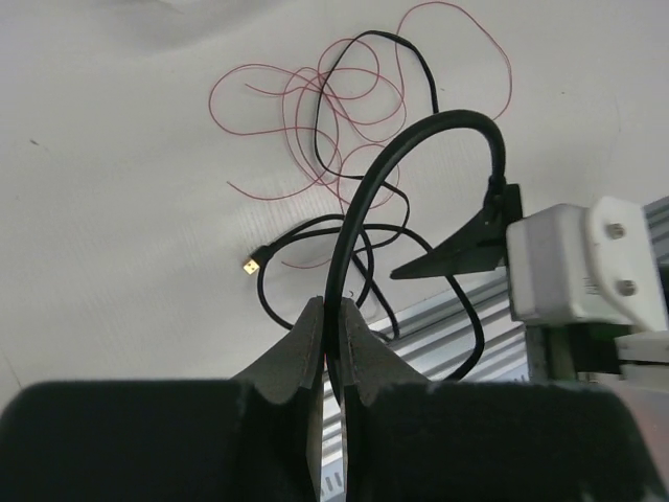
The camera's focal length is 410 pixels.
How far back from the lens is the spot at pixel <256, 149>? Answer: About 0.409 metres
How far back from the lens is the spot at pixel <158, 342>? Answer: About 0.391 metres
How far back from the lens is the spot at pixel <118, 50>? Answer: About 0.367 metres
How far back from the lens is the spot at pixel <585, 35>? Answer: About 0.526 metres
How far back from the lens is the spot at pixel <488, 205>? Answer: About 0.229 metres
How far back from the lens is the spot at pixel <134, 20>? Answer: About 0.370 metres
